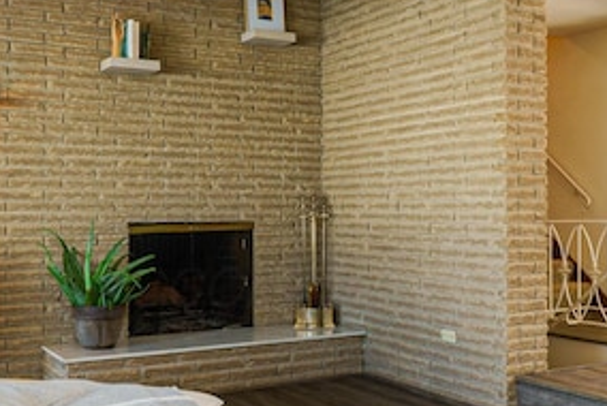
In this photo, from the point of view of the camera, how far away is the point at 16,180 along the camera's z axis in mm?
5106

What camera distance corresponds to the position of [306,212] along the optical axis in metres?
6.19

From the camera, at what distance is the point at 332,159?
6.18 m

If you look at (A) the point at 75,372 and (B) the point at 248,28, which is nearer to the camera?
(A) the point at 75,372

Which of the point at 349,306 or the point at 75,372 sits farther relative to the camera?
the point at 349,306

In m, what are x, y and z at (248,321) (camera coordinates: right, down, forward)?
(-0.39, 0.84, 5.98)

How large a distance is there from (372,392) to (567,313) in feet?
7.69

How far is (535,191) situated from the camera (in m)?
4.82

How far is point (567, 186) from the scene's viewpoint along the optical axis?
7881 millimetres

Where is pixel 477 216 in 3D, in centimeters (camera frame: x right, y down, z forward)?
(98, 9, 491)

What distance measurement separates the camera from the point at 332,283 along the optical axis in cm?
621

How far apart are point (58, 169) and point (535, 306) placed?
9.64 feet

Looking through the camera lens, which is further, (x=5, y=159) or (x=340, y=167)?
(x=340, y=167)

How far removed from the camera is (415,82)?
17.7ft

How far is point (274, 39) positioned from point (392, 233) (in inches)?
59.6

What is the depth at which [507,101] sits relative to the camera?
4.75 meters

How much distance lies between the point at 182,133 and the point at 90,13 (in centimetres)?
93

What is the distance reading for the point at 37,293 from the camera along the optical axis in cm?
515

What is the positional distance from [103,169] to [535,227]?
2.64 m

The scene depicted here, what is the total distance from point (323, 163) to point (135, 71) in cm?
154

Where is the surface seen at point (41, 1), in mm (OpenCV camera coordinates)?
(-1575, -1203, 5222)
